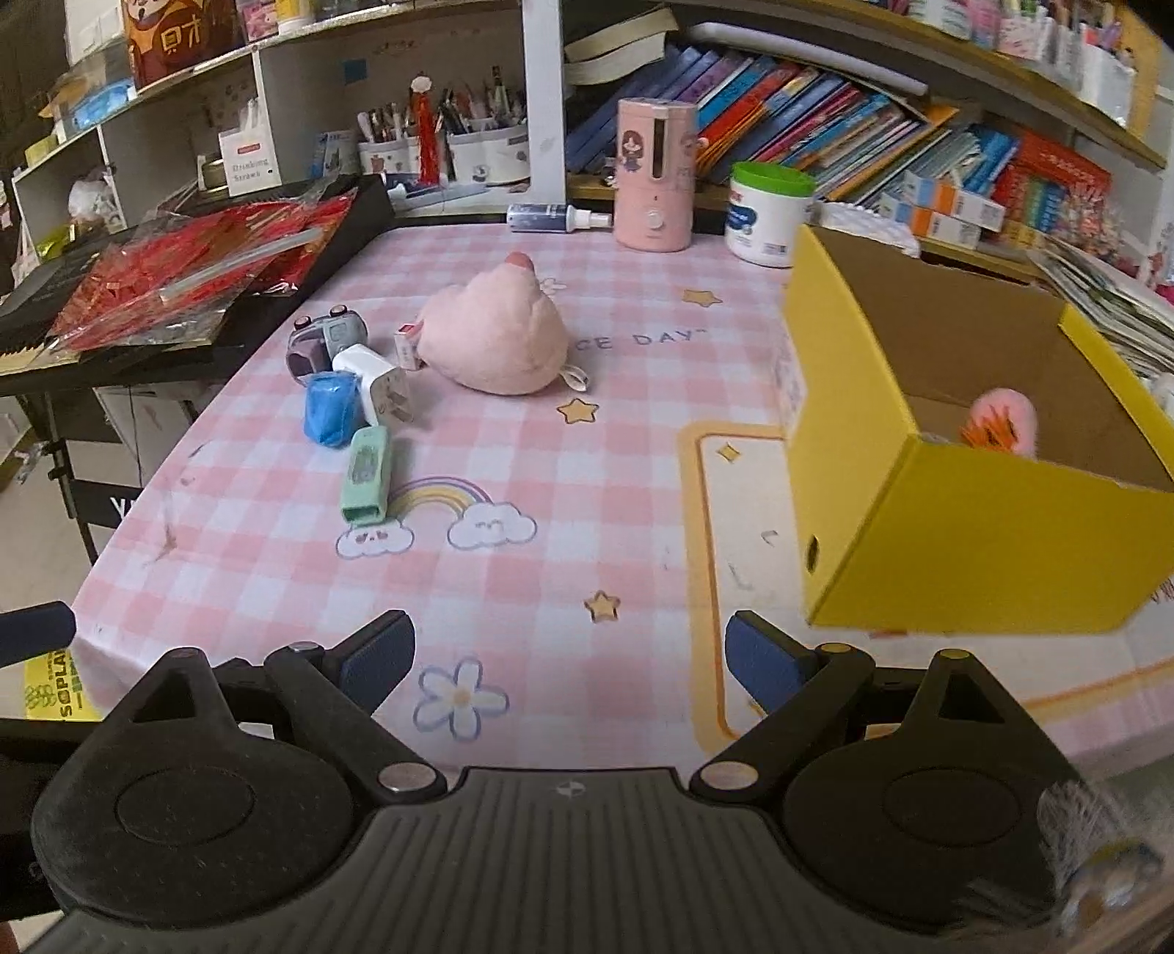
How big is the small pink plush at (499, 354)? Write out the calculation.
True span ≈ 7.8 cm
Edge pixels: (463, 287), (521, 394)
Span in the image = sqrt((521 - 463)^2 + (394 - 287)^2) = 122 px
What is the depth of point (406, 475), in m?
0.313
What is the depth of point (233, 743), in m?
0.056
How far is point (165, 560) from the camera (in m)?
0.267
